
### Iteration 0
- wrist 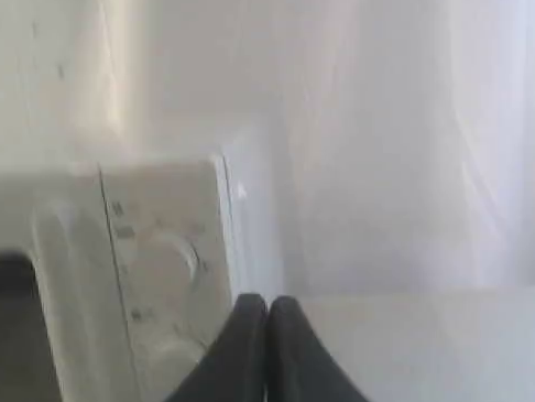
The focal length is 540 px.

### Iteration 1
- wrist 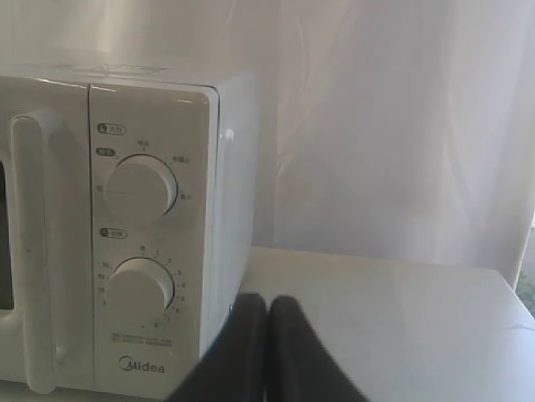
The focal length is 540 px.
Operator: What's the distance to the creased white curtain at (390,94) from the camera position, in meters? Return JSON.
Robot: {"value_m": 0.761}
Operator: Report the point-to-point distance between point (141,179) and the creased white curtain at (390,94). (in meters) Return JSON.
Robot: {"value_m": 0.495}
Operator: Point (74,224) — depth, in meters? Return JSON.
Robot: {"value_m": 0.385}
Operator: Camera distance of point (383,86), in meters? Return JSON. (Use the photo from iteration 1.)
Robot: {"value_m": 0.758}
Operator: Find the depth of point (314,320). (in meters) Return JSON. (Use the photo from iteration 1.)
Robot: {"value_m": 0.615}
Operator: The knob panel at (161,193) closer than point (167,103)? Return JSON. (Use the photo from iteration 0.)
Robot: {"value": true}
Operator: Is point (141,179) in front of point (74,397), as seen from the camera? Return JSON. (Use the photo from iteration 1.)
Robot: {"value": true}
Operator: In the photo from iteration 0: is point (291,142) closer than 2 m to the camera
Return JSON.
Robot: {"value": true}
